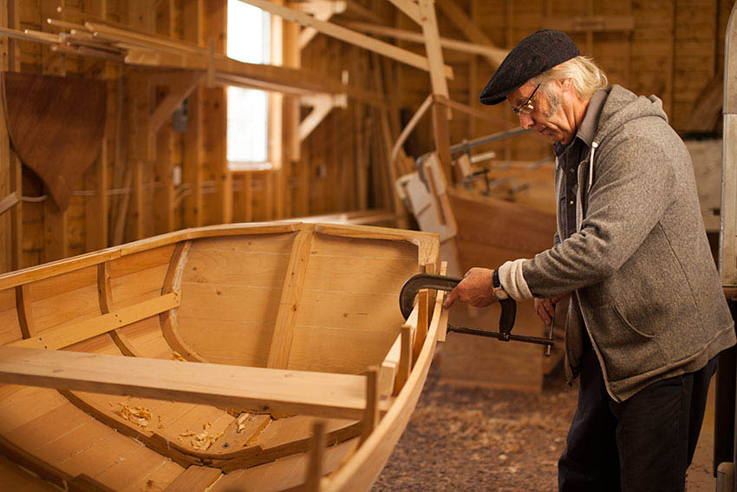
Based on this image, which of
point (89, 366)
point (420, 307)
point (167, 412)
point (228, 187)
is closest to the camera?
point (89, 366)

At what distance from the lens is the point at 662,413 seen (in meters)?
1.84

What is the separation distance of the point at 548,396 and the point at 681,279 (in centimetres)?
324

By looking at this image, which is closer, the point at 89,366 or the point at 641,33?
the point at 89,366

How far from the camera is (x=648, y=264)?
1779 millimetres

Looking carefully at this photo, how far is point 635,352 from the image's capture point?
1826 mm

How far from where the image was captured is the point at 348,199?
27.1 ft

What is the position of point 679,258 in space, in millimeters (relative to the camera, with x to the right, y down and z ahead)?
(778, 30, 1776)

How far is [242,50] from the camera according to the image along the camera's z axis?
19.2 feet

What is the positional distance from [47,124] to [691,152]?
4133mm

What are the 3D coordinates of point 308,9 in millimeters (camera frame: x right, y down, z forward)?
(-554, -2167, 6523)

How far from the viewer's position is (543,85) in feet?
6.26

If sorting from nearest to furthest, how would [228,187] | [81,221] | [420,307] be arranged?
[420,307] → [81,221] → [228,187]

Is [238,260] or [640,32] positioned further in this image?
[640,32]

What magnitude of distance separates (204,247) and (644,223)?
7.02 ft

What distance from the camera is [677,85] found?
26.8 ft

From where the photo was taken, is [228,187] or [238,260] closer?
[238,260]

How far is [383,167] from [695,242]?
6.58m

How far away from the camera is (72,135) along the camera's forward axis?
370 centimetres

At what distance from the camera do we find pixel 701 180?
4.89m

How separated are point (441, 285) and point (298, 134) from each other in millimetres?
4419

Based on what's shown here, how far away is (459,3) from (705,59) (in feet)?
9.56

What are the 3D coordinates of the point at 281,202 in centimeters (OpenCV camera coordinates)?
(-80, -40, 655)
